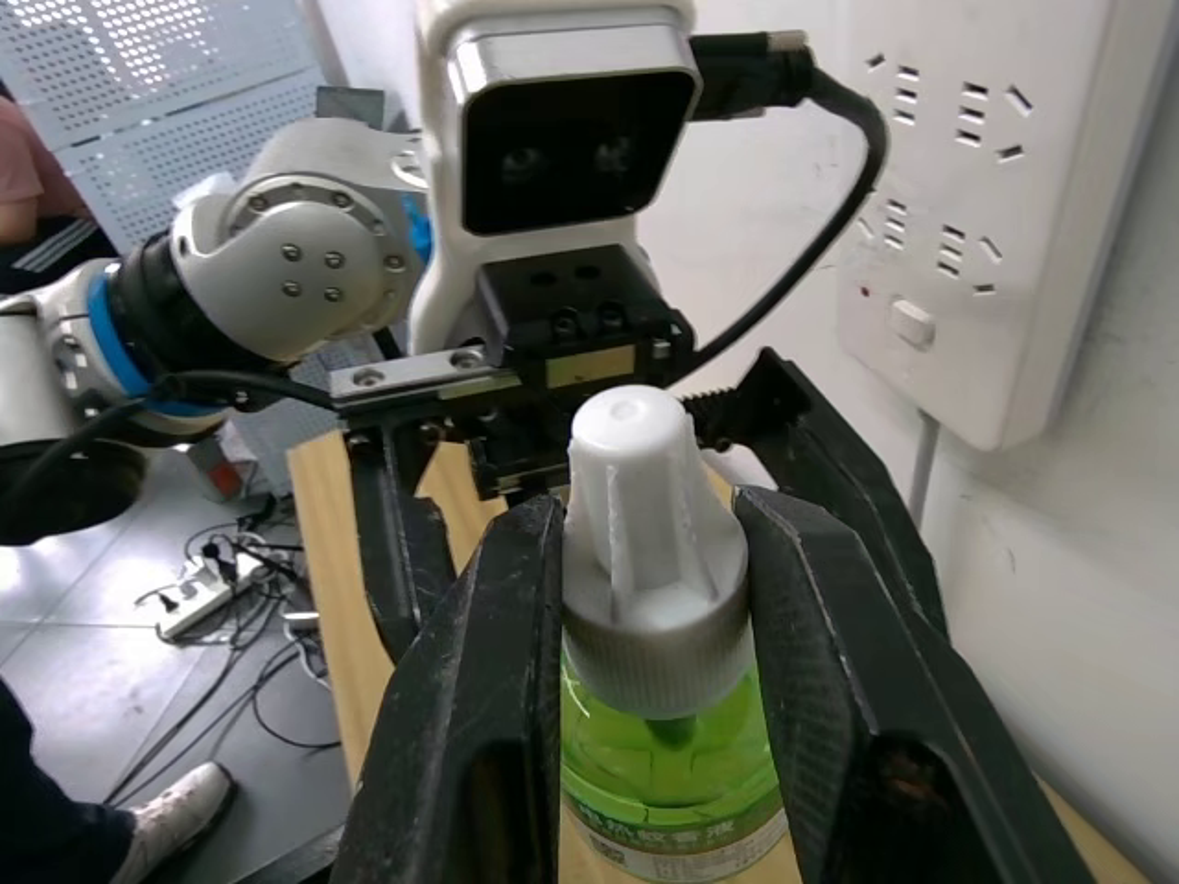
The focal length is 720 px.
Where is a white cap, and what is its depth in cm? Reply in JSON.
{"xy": [656, 603], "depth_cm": 8.7}
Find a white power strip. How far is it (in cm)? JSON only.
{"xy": [1017, 102], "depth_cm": 19.2}
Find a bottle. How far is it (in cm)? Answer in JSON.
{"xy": [669, 781], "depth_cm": 10.5}
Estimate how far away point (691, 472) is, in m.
0.088
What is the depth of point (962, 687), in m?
0.062
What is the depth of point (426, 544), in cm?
12.7
